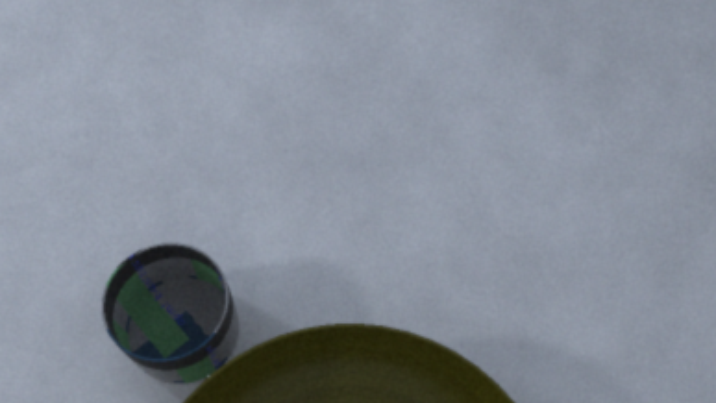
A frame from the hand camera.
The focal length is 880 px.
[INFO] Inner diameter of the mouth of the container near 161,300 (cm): 5
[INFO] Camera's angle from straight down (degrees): 27
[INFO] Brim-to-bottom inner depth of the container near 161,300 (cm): 4
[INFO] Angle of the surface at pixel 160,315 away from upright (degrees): 90
